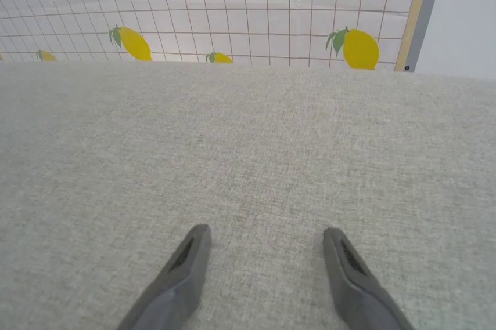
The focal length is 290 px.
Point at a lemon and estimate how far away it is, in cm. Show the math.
Location: (358, 42)
Endpoints: (329, 35), (378, 59)
Span in the image = √((378 - 329)² + (59 - 35)²) = 55 px
Real span ≈ 12.3 cm
Depth = focal length × real span / span in the image = 290 × 12.3 / 55 = 64.9 cm
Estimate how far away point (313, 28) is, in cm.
63.6
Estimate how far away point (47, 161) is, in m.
0.150
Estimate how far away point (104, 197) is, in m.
0.129
